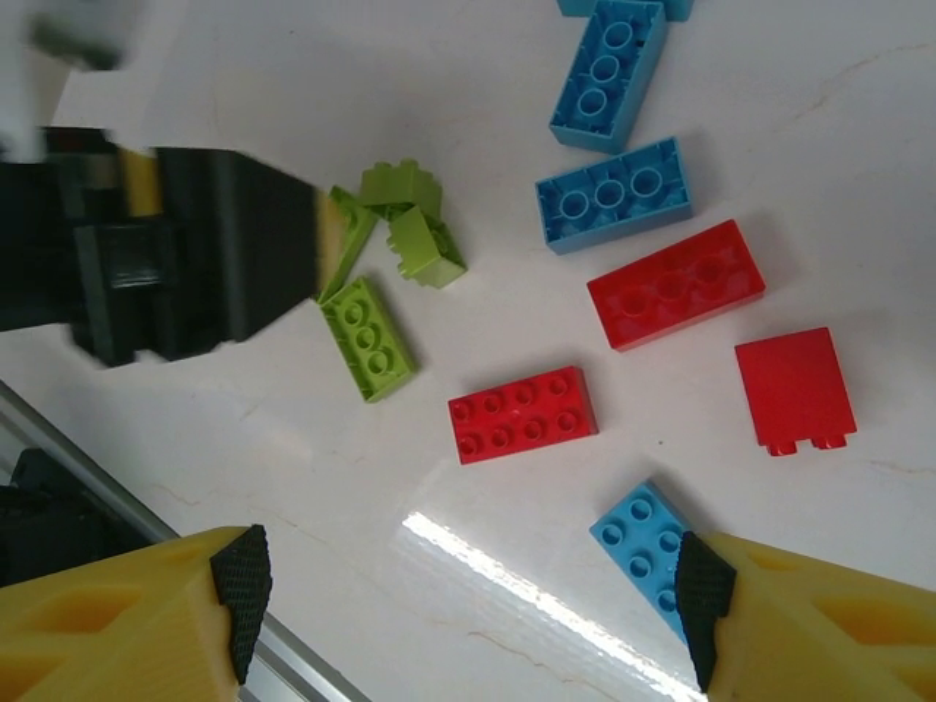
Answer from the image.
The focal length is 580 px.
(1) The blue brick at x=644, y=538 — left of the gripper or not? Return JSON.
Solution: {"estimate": false}
